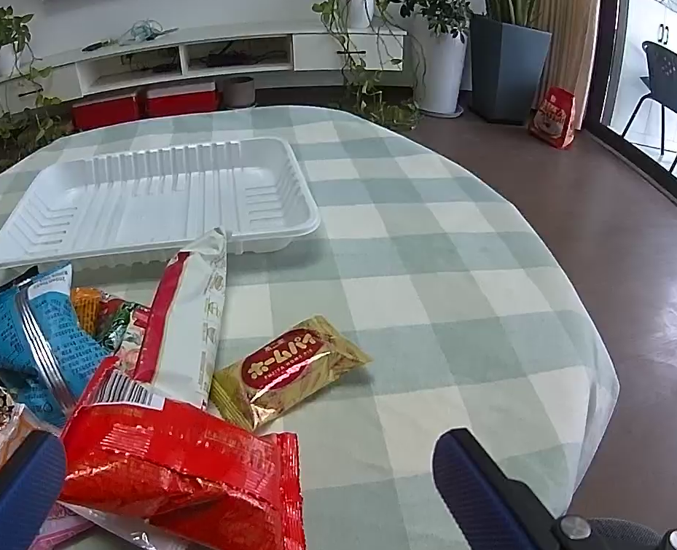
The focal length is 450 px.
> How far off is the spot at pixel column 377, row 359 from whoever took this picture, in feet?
0.9 feet.
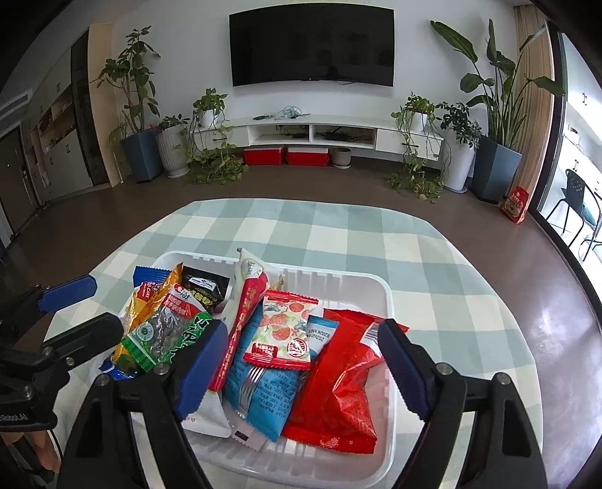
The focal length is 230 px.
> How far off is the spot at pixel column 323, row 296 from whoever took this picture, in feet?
0.8 feet.
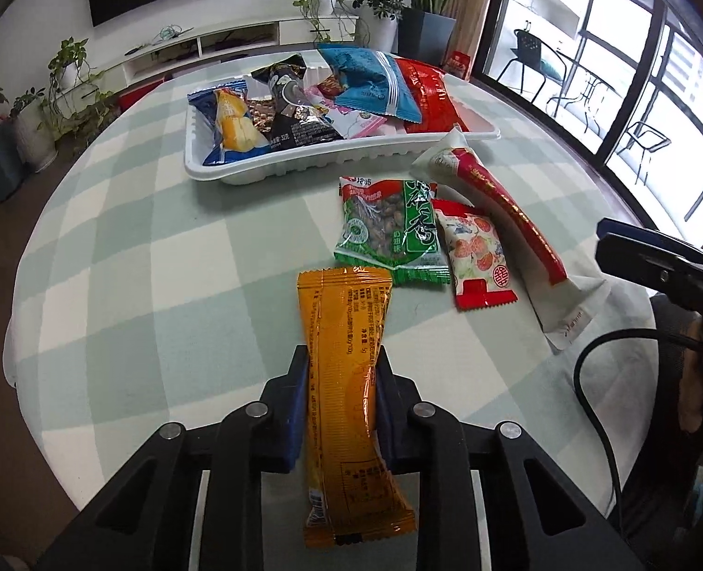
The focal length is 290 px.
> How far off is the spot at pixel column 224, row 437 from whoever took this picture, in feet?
0.2 feet.
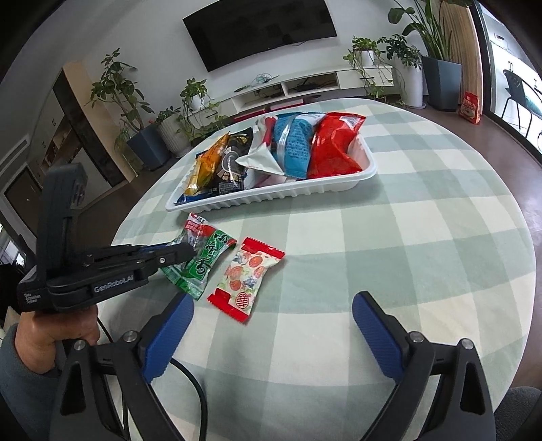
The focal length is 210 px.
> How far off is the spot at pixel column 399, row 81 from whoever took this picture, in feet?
4.0 feet.
